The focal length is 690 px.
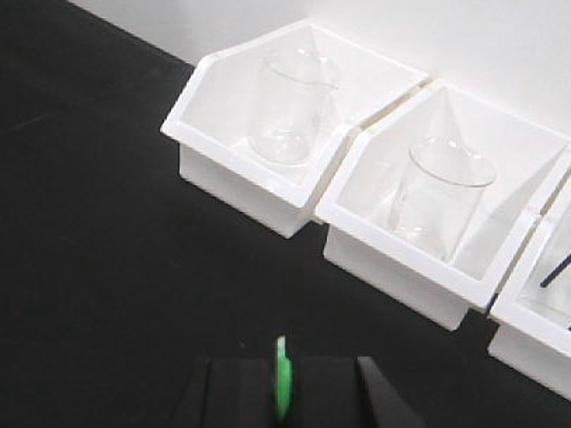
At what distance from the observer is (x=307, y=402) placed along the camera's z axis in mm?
109

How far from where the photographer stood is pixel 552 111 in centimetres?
66.0

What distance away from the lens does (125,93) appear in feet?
2.493

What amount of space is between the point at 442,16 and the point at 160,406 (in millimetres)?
456

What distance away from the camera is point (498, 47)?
0.662 m

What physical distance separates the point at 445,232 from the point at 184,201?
0.762 ft

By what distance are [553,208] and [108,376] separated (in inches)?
13.82

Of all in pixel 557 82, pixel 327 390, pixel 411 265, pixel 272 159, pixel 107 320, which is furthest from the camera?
pixel 272 159

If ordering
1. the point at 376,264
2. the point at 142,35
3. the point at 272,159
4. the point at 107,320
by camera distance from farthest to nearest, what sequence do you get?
the point at 142,35, the point at 272,159, the point at 376,264, the point at 107,320

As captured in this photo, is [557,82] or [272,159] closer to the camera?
[557,82]

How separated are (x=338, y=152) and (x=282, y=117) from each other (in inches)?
6.73

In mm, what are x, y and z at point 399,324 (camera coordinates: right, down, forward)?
(91, 89, 558)

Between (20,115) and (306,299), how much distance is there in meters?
0.342

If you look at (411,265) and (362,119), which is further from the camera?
(362,119)

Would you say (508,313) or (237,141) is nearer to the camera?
(508,313)

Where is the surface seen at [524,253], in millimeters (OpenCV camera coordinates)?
(176, 29, 514)

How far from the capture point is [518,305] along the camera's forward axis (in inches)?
19.93

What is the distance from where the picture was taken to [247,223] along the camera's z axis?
61.9cm

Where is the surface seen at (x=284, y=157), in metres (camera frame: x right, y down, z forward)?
(-0.001, -0.058, 0.719)

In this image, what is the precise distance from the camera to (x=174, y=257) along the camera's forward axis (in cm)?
56.1

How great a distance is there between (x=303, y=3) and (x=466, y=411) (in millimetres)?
458

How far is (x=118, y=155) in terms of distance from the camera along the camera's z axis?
662mm

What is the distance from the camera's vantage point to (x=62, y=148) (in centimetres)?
65.0
